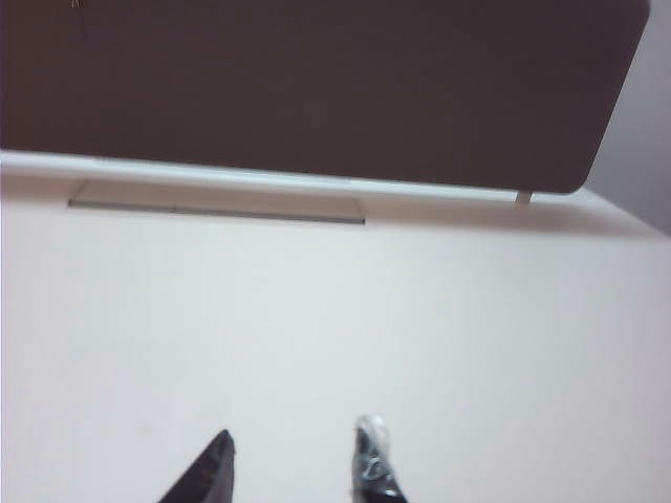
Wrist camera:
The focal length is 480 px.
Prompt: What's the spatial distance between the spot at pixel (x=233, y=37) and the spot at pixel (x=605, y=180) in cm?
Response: 71.9 centimetres

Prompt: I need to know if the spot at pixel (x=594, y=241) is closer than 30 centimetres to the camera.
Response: no

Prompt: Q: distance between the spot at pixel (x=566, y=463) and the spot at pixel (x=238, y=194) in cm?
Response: 51.1 centimetres

